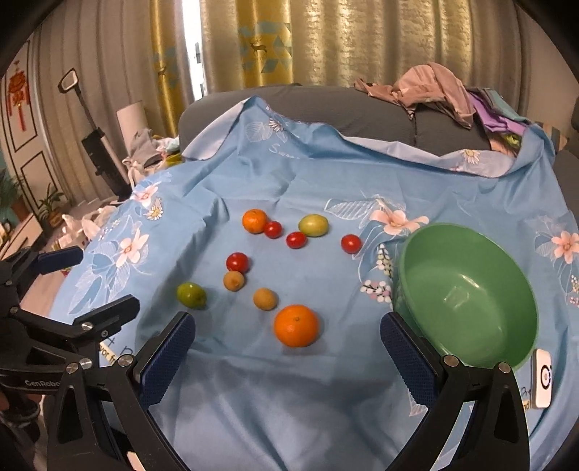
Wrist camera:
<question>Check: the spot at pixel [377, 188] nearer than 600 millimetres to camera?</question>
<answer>Yes</answer>
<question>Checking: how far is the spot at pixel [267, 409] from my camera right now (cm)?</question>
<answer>Approximately 16.6 centimetres.</answer>
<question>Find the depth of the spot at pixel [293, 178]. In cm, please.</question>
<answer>That's 47.2 centimetres.</answer>
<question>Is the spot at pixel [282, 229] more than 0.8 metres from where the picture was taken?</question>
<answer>No</answer>
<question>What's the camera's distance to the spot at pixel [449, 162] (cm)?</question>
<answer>I'd estimate 44.7 centimetres.</answer>
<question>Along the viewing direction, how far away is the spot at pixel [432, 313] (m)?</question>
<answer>Estimated at 0.230 metres.</answer>
